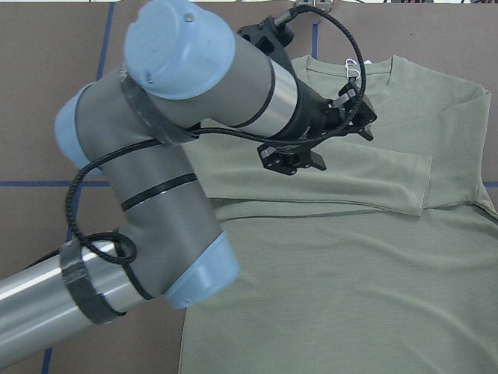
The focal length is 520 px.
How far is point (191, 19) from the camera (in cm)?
38.9
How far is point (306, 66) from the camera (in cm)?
97.7
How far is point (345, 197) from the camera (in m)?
0.884
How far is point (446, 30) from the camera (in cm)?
102.4
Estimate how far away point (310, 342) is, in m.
0.798
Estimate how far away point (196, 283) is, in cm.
47.4
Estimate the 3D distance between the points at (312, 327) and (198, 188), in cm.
38.0
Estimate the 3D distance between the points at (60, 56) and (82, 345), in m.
0.557
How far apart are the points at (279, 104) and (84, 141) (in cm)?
17.7
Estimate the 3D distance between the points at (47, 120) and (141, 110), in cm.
61.6
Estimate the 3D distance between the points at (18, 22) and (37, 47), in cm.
8.5
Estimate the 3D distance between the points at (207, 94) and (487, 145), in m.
0.636
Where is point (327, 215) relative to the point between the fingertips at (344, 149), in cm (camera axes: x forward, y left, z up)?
18.6, 2.1, -7.5
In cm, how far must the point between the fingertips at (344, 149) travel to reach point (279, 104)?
20.9
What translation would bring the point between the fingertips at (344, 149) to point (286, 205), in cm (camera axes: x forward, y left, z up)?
18.9, 9.0, -5.9
